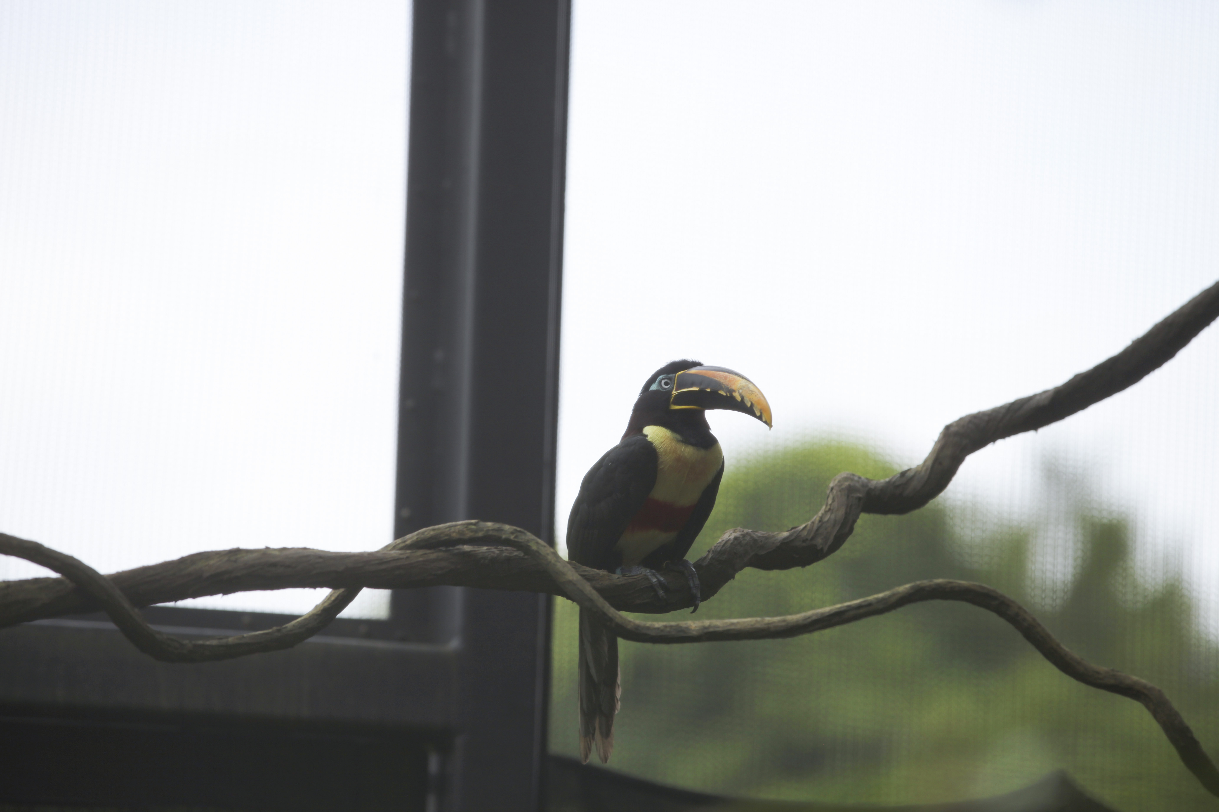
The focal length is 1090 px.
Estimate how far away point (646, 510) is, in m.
0.955
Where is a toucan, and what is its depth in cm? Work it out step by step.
Location: (651, 510)
Edge pixels: (582, 758), (699, 364)
Size in pixels = √((699 - 582)² + (758 - 364)²) = 411 px
Actual size ≈ 36.0 cm
Depth = focal length × actual size / size in pixels = 1090 × 36.0 / 411 = 95.5 cm
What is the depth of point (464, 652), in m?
1.359
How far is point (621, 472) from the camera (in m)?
0.927
